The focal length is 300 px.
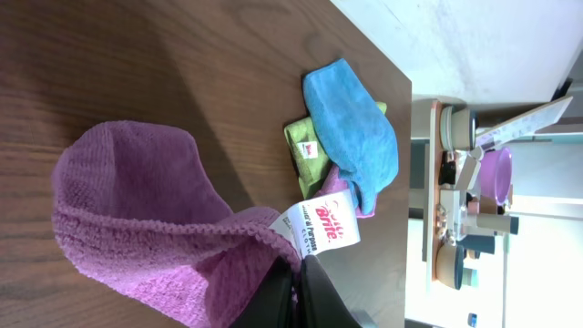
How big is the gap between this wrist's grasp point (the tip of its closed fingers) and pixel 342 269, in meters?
0.454

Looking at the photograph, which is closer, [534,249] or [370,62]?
[370,62]

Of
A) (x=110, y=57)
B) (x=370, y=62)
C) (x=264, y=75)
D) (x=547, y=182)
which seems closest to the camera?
(x=110, y=57)

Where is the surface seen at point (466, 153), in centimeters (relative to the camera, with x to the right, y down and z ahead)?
(69.6, -4.4, 118.2)

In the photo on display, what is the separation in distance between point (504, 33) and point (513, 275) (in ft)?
7.172

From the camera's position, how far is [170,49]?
9.65 inches

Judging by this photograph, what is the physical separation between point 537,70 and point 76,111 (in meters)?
1.054

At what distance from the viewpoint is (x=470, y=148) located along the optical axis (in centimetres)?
117.7

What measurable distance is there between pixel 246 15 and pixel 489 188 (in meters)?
1.554

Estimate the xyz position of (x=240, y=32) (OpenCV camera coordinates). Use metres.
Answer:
(-0.056, -0.138, 0.308)

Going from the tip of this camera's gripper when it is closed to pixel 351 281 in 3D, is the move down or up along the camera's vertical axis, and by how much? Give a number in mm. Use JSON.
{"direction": "down", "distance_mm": 183}

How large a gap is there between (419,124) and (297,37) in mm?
925

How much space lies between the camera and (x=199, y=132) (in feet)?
0.891

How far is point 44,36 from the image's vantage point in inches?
7.02

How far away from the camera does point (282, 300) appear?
66 mm

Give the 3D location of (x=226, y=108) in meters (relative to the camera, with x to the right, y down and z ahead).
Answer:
(-0.067, -0.056, 0.296)

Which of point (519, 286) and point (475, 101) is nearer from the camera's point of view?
point (475, 101)

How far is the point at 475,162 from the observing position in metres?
1.160

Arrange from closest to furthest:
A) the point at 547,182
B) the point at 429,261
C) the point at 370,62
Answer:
1. the point at 370,62
2. the point at 429,261
3. the point at 547,182

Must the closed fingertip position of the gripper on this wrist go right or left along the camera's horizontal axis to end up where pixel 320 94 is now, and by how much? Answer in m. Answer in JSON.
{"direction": "right", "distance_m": 0.037}

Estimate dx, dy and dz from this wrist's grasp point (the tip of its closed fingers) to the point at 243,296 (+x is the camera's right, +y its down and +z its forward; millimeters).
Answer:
(-17, 15, 13)

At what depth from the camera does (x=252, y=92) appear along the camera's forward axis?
326mm

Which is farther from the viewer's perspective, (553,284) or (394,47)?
(553,284)

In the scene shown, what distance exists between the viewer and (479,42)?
0.648 m

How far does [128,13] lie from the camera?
0.218 m

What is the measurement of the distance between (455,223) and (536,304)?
4.929ft

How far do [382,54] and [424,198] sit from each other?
0.668 meters
